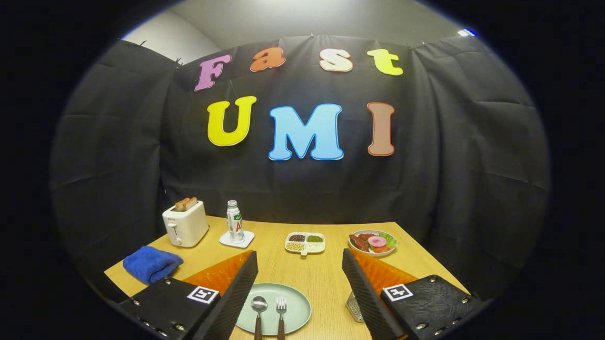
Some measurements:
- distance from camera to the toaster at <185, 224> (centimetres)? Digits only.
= 51.3
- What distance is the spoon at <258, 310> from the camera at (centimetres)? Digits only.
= 25.8
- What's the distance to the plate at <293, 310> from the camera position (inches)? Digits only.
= 10.7
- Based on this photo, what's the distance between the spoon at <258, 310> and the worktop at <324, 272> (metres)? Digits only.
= 0.256
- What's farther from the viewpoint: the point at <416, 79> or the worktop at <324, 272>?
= point at <416, 79>
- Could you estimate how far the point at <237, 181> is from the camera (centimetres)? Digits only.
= 87.3
